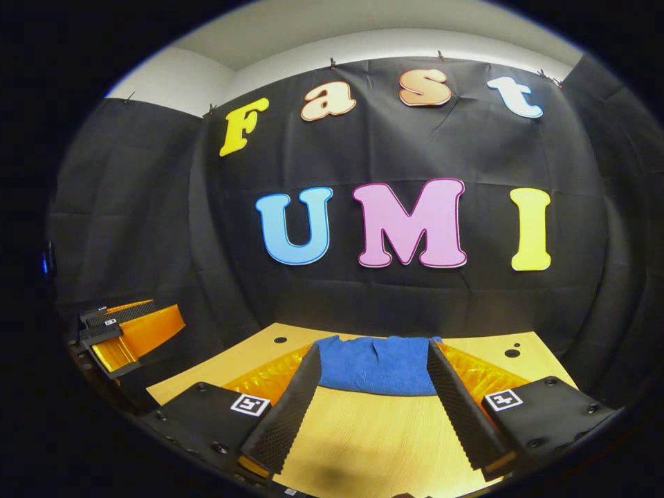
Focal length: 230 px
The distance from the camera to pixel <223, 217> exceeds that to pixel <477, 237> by 0.349 m.
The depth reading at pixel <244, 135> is 0.808 m.
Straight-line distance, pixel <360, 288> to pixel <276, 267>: 0.349 m.
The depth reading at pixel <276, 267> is 0.872 m.
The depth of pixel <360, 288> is 0.760 m.
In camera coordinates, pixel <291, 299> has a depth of 0.881 m.
